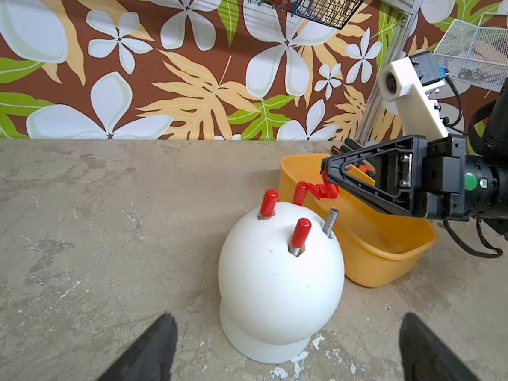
the tub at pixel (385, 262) horizontal side vs hand = Right.
jaw tip to the dome distance = 12.8 cm.
depth of the tub = 33.9 cm.
